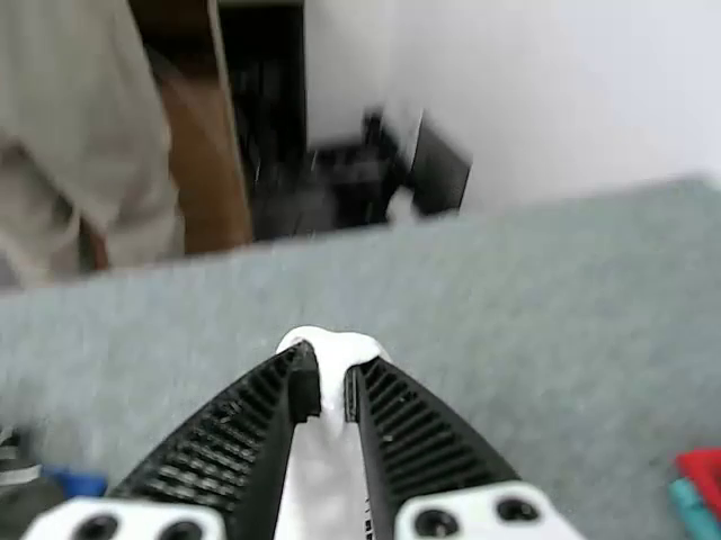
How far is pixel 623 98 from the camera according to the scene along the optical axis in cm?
82.7

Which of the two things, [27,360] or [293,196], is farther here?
[293,196]

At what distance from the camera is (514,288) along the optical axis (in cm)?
51.4

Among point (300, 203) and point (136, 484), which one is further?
point (300, 203)

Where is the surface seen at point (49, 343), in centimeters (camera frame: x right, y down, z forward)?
(-29.7, 7.9, 51.5)

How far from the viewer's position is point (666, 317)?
0.476 meters

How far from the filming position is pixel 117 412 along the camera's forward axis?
0.458 m

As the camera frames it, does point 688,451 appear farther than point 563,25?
No

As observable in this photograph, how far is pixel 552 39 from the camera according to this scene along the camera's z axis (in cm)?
94.4

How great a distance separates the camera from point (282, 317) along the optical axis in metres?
0.513

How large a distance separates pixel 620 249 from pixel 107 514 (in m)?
0.565

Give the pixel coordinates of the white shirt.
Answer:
[330,350]

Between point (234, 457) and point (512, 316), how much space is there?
44.0 cm

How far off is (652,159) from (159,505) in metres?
0.905

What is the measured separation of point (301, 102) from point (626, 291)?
142.5cm

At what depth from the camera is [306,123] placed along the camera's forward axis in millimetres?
1796

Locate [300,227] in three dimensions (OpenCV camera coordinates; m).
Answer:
(-0.141, -0.115, 1.588)

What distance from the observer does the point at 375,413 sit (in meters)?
0.103
